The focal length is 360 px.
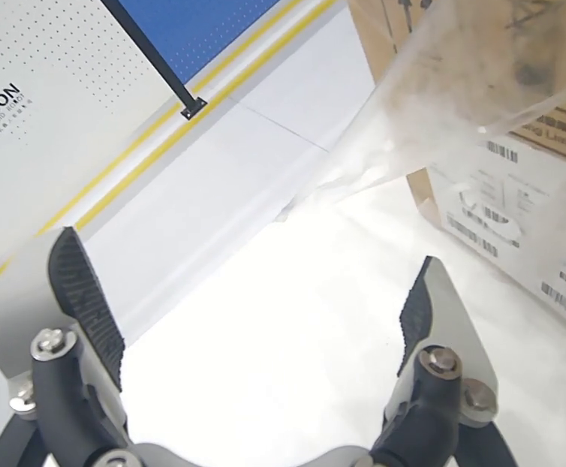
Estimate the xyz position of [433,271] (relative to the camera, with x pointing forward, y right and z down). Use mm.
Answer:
(122, 49, 12)

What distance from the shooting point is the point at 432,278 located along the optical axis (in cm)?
11.9

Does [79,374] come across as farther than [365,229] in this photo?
No

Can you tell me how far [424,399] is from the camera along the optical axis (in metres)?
0.08

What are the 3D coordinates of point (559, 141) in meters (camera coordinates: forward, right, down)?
(0.101, 0.074, -0.025)

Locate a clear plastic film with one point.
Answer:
[507, 32]

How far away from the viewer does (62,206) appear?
176.4 cm

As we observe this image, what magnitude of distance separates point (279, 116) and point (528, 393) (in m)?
1.45

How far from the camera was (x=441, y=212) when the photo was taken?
0.671 feet

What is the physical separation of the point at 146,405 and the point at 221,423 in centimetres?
6.9

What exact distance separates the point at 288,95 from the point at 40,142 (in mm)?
1182

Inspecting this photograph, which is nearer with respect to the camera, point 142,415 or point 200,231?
point 142,415

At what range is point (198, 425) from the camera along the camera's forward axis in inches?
8.71

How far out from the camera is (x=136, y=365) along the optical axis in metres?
0.27

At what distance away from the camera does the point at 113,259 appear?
1451 millimetres

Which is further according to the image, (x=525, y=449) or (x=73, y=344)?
(x=525, y=449)

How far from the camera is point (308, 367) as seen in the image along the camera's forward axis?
21.1 centimetres

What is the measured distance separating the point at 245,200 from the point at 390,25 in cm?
116.6
